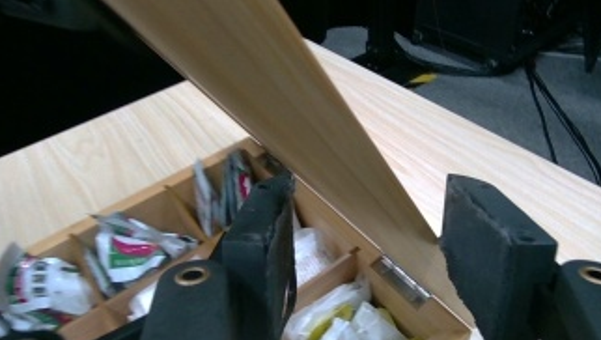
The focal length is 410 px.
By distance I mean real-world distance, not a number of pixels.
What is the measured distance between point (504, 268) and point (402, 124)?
0.41 metres

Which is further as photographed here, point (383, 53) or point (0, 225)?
point (383, 53)

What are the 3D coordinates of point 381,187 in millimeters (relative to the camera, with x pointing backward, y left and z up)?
(-85, -17, -4)

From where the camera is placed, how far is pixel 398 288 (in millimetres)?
230

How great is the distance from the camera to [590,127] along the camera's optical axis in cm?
135.2

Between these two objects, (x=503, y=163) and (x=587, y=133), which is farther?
(x=587, y=133)

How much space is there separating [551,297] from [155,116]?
0.52m

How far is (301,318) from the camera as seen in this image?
237mm

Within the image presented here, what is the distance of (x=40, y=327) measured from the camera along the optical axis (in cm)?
24.4

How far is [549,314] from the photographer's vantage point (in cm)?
6.4

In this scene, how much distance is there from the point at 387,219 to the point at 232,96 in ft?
0.16

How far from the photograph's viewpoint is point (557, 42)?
5.754ft

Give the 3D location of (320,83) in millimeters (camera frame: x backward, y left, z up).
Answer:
(-65, -3, 14)

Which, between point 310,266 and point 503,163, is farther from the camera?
point 503,163

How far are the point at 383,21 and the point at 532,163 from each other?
131.3cm

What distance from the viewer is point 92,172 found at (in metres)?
0.46

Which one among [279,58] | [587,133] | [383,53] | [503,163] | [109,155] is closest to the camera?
[279,58]

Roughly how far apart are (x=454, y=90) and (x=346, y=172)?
1.69 metres

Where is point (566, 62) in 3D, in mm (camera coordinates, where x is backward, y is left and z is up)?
(-1682, -1161, 470)

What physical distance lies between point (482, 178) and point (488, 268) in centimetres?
34.4

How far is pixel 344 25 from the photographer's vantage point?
5.964 feet

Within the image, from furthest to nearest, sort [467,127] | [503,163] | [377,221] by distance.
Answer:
1. [467,127]
2. [503,163]
3. [377,221]

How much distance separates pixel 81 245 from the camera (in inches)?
11.40
